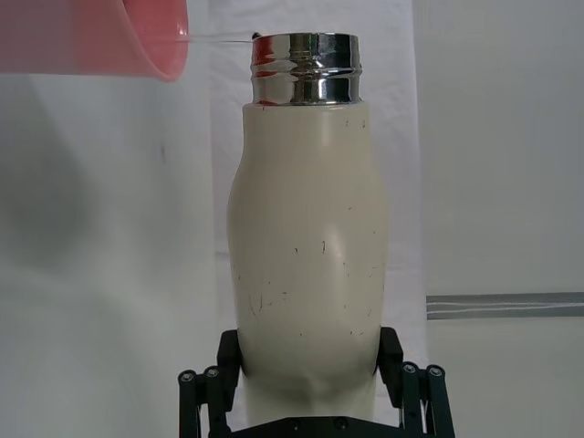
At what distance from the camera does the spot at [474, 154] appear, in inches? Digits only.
29.4
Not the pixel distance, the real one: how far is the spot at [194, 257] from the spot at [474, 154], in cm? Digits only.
62.0
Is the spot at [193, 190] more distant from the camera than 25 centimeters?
Yes.
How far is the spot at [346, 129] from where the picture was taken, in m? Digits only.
0.123
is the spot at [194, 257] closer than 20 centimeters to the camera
No.
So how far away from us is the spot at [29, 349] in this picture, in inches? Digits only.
6.8
